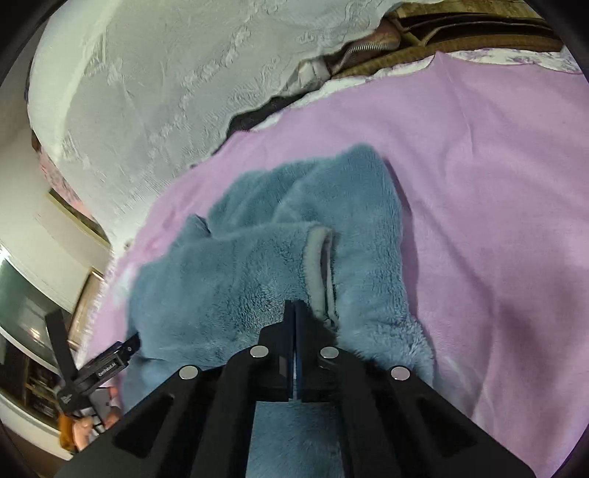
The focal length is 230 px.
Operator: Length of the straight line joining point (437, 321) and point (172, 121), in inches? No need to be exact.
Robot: 27 in
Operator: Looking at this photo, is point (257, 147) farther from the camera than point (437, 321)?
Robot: yep
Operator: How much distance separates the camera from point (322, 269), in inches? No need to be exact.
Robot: 5 in
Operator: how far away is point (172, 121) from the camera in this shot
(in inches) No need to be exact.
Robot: 19 in
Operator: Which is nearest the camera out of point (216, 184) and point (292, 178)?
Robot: point (292, 178)
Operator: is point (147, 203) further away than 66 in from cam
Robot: nope
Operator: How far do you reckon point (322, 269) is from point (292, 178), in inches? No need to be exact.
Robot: 3 in
